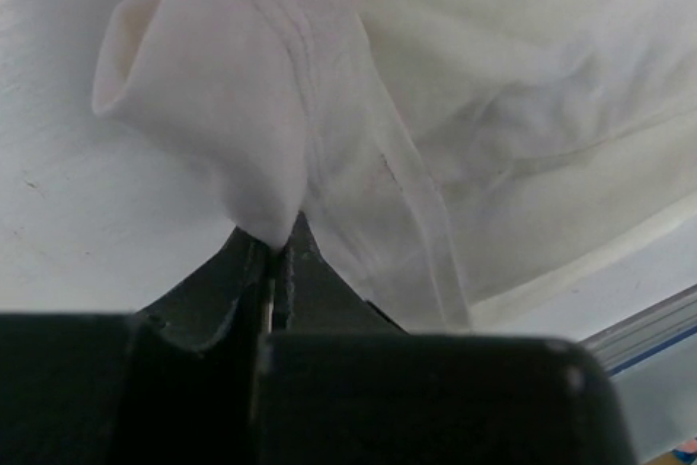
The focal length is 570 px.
How far do I shift left or right to line up with the t-shirt seen at (233,61), in metres? Answer: 0.009 meters to the left
